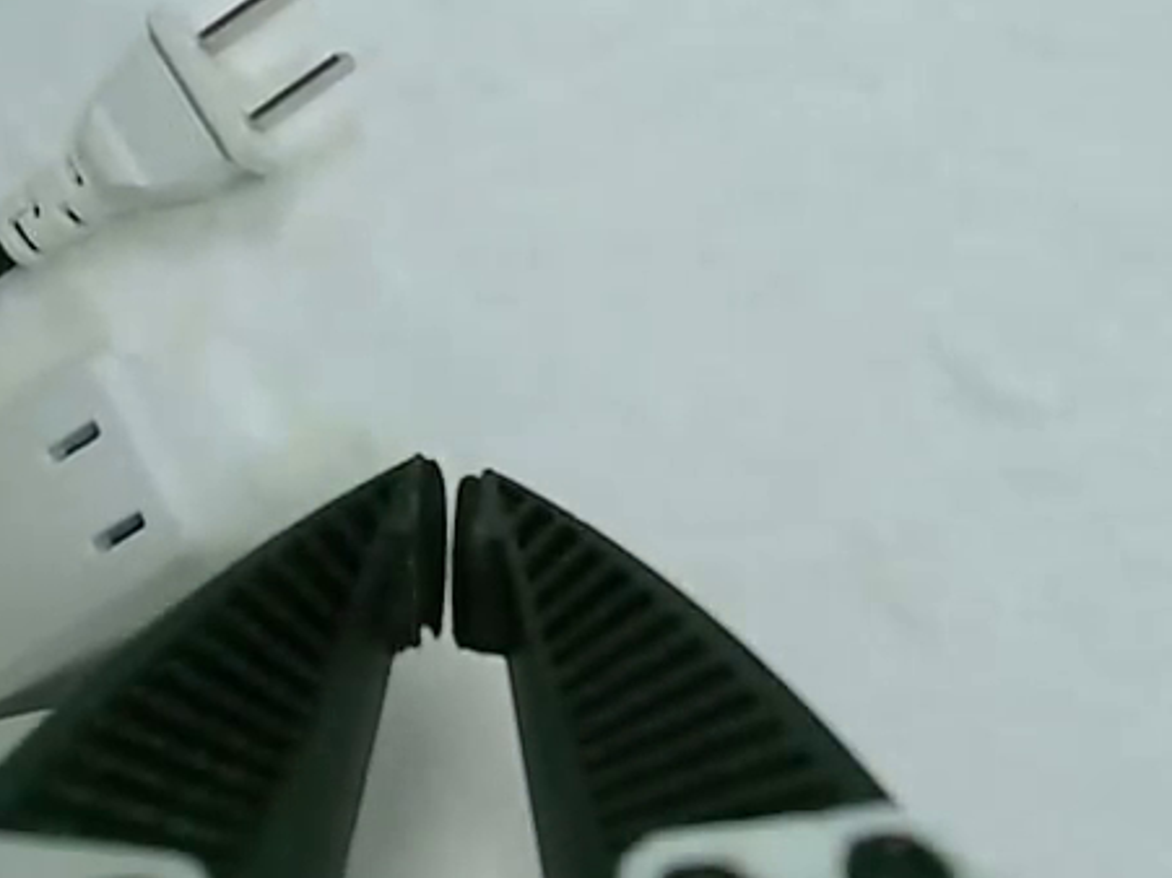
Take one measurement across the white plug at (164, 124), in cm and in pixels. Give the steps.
Physical size ~ 2.1 cm
Opposite edges: (132, 46), (194, 198)
Apparent size = sqrt((194 - 132)**2 + (198 - 46)**2) = 164 px
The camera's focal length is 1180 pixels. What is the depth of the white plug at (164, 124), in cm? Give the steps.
Distance = focal length * physical size / apparent size = 1180 * 2.1 / 164 = 15.1 cm
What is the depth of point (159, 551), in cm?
13.7
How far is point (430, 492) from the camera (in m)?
0.132
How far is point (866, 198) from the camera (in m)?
0.155
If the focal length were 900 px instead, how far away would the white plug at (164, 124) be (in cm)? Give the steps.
Distance = focal length * physical size / apparent size = 900 * 2.1 / 164 = 11.5 cm
